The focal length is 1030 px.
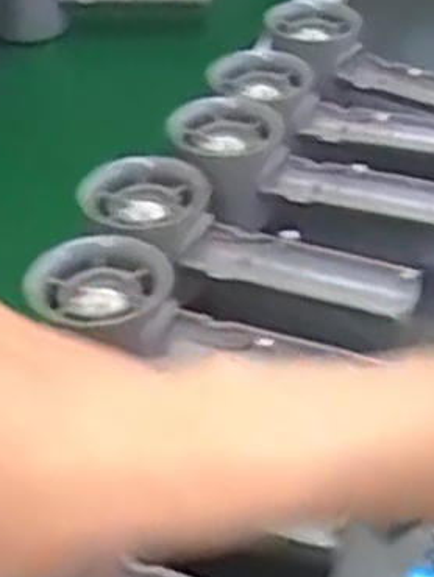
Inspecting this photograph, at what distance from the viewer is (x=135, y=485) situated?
0.27 meters

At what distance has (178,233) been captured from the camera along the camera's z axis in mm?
490

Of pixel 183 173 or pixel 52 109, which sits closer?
pixel 183 173

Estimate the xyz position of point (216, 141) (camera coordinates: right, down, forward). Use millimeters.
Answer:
(-1, -76, 527)

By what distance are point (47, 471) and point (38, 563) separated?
0.074 ft

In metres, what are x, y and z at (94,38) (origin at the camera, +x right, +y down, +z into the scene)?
(-0.090, -0.183, 0.748)

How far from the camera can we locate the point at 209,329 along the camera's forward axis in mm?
449

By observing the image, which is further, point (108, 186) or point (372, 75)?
point (372, 75)

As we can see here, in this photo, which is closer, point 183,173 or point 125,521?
point 125,521

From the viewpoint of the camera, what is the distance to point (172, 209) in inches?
19.20

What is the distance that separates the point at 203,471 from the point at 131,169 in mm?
252

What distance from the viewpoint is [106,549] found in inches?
10.67

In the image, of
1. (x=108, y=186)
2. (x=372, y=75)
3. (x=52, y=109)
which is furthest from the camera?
(x=52, y=109)

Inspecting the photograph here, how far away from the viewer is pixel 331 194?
52.3 centimetres

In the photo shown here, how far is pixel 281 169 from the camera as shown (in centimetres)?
53.0

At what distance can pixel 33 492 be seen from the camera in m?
0.27

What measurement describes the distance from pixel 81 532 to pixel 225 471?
1.51 inches

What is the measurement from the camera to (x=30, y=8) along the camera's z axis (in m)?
0.71

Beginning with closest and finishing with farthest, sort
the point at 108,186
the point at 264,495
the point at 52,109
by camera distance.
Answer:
the point at 264,495
the point at 108,186
the point at 52,109

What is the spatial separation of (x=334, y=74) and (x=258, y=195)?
12.2cm

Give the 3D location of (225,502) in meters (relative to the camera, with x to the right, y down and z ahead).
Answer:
(0.003, 0.053, 0.269)

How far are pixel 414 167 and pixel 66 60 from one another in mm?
331

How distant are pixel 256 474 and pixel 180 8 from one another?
505 millimetres
